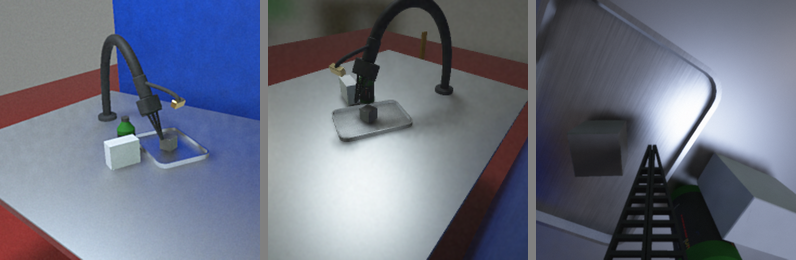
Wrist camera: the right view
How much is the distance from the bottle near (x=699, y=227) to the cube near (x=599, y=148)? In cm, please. 13.0 cm or so.
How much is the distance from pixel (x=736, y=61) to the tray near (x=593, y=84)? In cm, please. 16.4 cm or so.
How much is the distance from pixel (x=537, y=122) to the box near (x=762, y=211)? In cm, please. 25.1 cm or so.
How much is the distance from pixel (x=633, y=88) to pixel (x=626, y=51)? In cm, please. 3.8 cm or so.
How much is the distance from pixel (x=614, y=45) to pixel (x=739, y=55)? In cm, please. 13.9 cm or so.
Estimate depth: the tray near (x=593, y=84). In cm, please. It's about 17.5 cm away.
